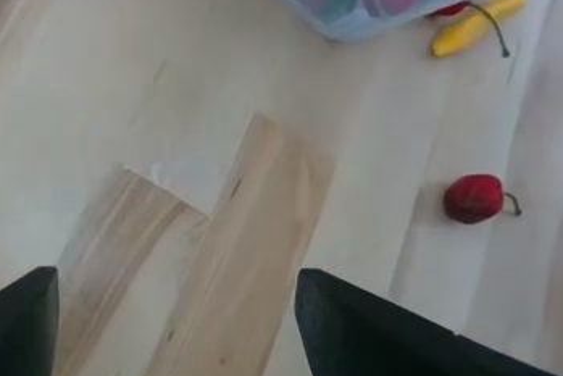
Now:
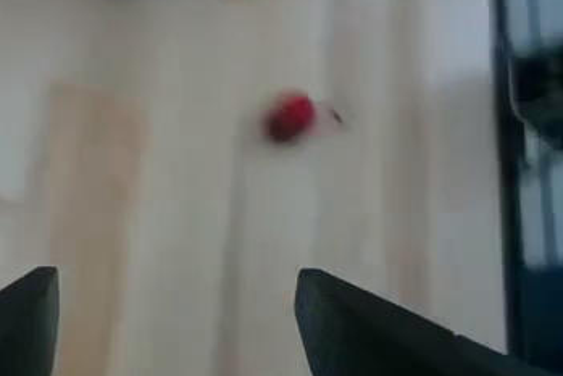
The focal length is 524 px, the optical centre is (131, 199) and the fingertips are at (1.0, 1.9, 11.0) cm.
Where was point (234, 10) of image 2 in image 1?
[435, 78]
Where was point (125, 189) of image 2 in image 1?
[303, 225]
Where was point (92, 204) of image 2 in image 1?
[272, 234]
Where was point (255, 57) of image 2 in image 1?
[446, 127]
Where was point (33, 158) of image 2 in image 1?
[229, 181]
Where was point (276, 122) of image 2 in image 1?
[455, 194]
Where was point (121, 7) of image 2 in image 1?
[332, 59]
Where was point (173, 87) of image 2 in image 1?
[364, 141]
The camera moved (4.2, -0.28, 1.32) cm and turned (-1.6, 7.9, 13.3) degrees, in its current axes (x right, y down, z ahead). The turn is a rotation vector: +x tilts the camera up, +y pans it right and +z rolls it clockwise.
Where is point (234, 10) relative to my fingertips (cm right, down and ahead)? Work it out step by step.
In image 1: (435, 78)
Lens distortion: small
Without the rotation = (435, 78) rotated by (1.6, -7.9, -13.3) degrees = (313, 15)
Parallax in x = 313 − 234 = 79 px
Pixels from centre = 313 − 131 = 182 px
Depth = (focal length × move right − pixels from centre × move ahead) / parallax = (524 × 4.2 − 182 × 1.32) / 79 = (2200.8 − 240.24) / 79 = 1960.56 / 79 = 24.8 cm
Right of the camera = (x − centre x) × depth / focal length = (234 − 131) × 24.8 / 524 = 4.9 cm
Down from the camera = (y − centre y) × depth / focal length = (10 − 199) × 24.8 / 524 = -8.9 cm
From the fingertips = (right, down, depth) − fingertips = (4.9, -8.9, 24.8) − (1.0, 1.9, 11.0) = (3.9, -10.8, 13.8) cm
If I closed now, would that point be between the fingertips? no
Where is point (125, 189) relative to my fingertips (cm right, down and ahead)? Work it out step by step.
In image 1: (303, 225)
Lens distortion: small
Without the rotation = (303, 225) rotated by (1.6, -7.9, -13.3) degrees = (226, 179)
Parallax in x = 226 − 125 = 101 px
Pixels from centre = 226 − 131 = 95 px
Depth = (focal length × move right − pixels from centre × move ahead) / parallax = (524 × 4.2 − 95 × 1.32) / 101 = (2200.8 − 125.4) / 101 = 2075.4 / 101 = 20.5 cm
Right of the camera = (x − centre x) × depth / focal length = (125 − 131) × 20.5 / 524 = -0.2 cm
Down from the camera = (y − centre y) × depth / focal length = (189 − 199) × 20.5 / 524 = -0.4 cm
From the fingertips = (right, down, depth) − fingertips = (-0.2, -0.4, 20.5) − (1.0, 1.9, 11.0) = (-1.2, -2.3, 9.5) cm
If I closed now, would that point be between the fingertips? no
